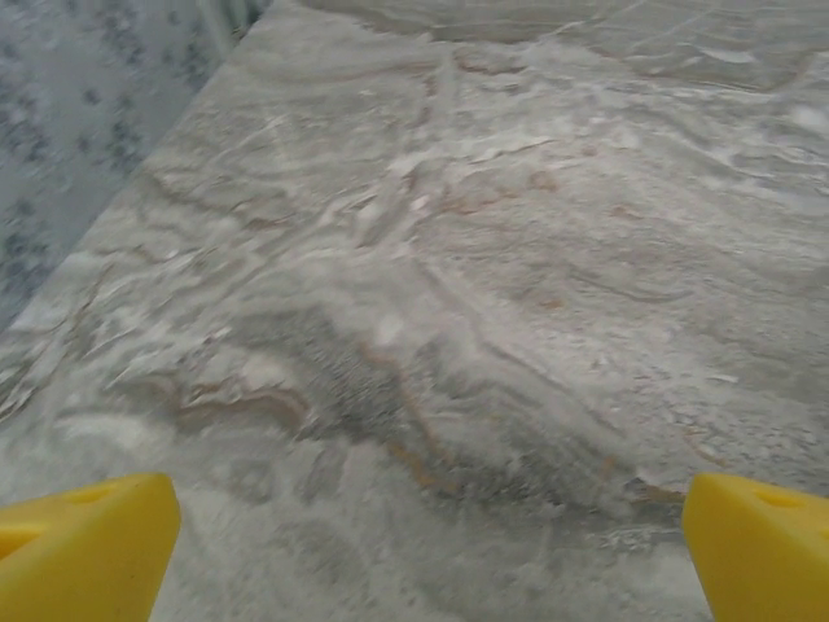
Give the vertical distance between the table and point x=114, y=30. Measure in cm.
3.0
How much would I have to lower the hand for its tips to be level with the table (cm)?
7.4
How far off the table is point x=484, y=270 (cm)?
0.0
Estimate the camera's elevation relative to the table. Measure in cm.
16.9
